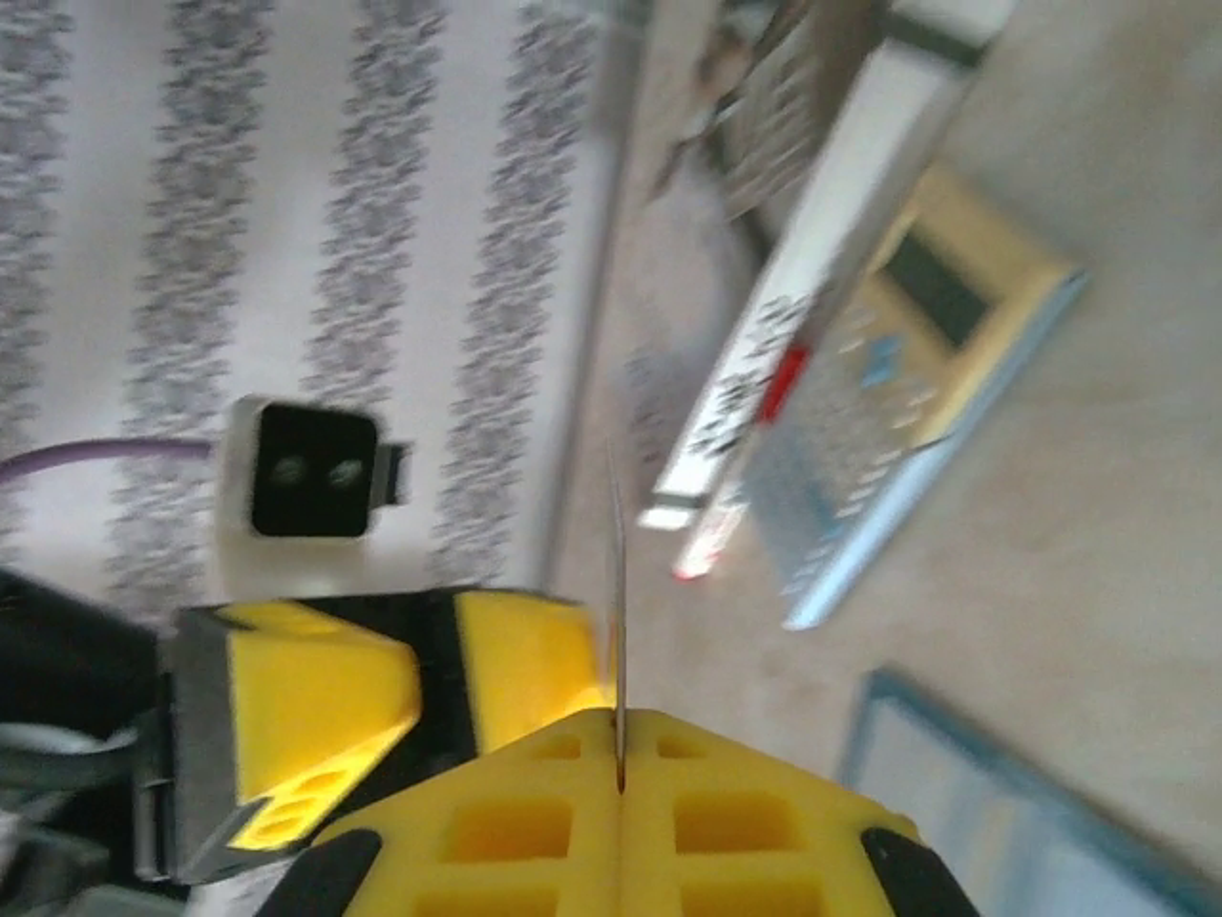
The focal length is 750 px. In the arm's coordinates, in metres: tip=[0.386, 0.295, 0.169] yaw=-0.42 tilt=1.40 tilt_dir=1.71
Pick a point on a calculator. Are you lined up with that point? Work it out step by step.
Calculator: at (860, 325)
Spot straight below the gripper: right of the image
Error right in the image ≈ -0.080 m
Error up in the image ≈ 0.171 m
Image right, in the arm's axes = (cos(yaw), sin(yaw)) = (cos(-0.42), sin(-0.42)) = (0.913, -0.408)
Image up, in the arm's axes = (-sin(yaw), cos(yaw)) = (0.408, 0.913)
Move = error right × image right + error up × image up = -0.080 × (0.913, -0.408) + 0.171 × (0.408, 0.913) = (-0.003, 0.189) m
New position = tip + move = (0.386, 0.295) + (-0.003, 0.189) = (0.383, 0.484) m
Length of the move = √((-0.003)² + 0.189²) = 0.189 m
Lined up (within 0.02 m)? 0.189 ≥ 0.02, so no
